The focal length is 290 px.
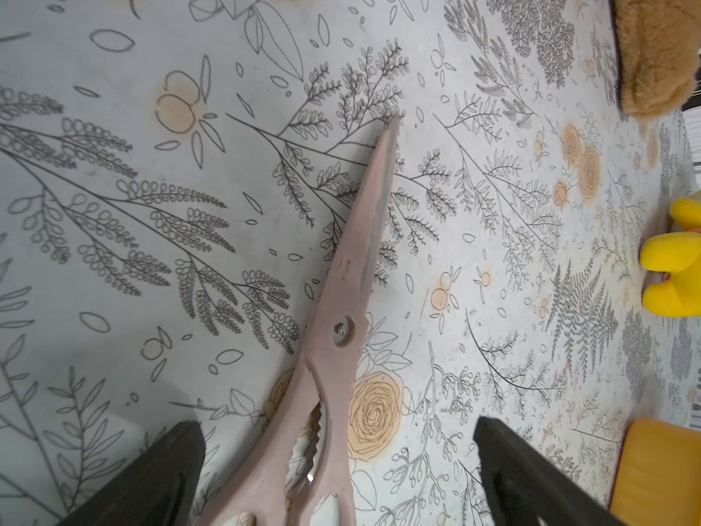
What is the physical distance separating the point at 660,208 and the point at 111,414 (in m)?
0.545

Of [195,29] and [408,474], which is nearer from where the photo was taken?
[195,29]

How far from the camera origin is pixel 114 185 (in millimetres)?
79

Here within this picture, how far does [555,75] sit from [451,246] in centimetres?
15.5

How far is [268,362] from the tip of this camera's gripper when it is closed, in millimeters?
33

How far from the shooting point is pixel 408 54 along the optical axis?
0.139 m

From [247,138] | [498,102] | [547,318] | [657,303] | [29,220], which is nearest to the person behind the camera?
[29,220]

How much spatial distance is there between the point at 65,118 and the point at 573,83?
0.999ft

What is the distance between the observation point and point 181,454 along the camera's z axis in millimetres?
82

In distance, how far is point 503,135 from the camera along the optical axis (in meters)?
0.186

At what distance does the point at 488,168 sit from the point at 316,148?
0.375 feet

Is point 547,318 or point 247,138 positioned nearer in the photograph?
point 247,138

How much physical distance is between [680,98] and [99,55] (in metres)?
0.392

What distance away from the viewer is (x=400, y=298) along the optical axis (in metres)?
0.146

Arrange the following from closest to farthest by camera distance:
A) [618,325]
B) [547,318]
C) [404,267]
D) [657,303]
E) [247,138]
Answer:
[247,138] < [404,267] < [547,318] < [618,325] < [657,303]

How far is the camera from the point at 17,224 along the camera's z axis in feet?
0.225

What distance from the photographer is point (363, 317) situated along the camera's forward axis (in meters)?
0.122

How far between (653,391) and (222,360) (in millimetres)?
566

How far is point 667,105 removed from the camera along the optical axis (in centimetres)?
26.5

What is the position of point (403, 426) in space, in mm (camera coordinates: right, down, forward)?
(26, 78, 152)

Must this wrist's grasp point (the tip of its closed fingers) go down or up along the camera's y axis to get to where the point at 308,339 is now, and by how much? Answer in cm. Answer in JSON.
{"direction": "up", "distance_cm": 2.4}

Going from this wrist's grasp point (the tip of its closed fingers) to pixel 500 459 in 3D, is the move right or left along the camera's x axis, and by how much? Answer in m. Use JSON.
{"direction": "right", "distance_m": 0.046}

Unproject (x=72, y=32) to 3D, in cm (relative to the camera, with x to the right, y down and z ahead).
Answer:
(-7.2, -5.6, 7.3)

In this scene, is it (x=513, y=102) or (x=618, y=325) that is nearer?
(x=513, y=102)

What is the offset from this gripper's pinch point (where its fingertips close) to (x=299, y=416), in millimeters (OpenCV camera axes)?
(-13, 3, 14)

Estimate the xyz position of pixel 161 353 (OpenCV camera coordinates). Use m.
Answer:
(-0.059, 0.026, 0.088)

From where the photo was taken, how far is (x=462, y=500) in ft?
0.607
